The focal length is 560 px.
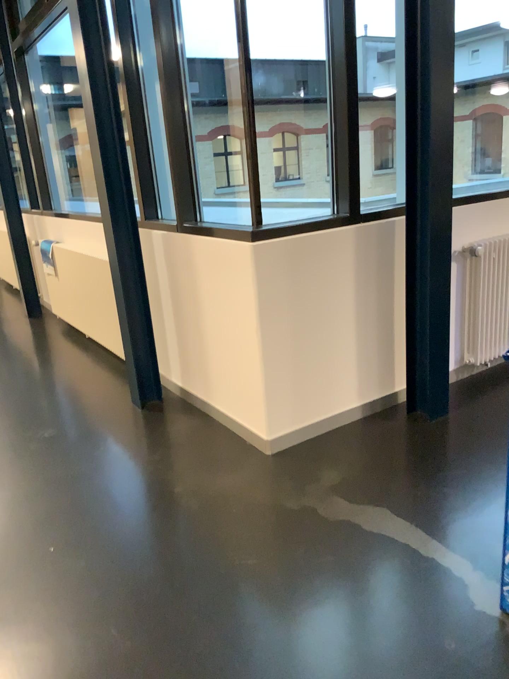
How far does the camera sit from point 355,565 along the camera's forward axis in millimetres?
2008

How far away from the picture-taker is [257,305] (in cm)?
259

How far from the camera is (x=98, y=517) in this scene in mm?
2430

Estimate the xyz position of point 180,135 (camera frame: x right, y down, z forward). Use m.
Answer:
(-0.39, -1.05, 3.01)

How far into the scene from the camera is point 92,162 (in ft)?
10.1

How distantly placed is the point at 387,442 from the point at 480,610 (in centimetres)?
112

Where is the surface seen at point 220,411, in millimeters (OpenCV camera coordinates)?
(-189, 449, 3199)

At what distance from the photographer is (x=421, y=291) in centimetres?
290

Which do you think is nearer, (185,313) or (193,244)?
(193,244)

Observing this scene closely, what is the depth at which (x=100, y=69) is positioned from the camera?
3.03m

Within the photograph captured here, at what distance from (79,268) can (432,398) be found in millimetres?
2674

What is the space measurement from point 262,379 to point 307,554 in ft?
2.82

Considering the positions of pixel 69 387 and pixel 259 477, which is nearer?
pixel 259 477

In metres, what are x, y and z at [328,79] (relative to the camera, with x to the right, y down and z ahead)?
(0.36, -1.19, 2.65)

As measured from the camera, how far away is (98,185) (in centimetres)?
313

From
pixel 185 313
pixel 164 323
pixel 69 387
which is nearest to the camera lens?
pixel 185 313

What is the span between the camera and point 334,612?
1.81 meters

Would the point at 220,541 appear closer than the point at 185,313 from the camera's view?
Yes

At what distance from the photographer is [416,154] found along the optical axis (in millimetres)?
2645

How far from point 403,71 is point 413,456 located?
5.97 ft

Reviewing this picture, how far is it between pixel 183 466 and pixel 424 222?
1.69m

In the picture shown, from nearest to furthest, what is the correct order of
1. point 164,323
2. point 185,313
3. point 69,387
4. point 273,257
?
point 273,257, point 185,313, point 164,323, point 69,387

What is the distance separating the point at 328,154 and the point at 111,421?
1960 millimetres
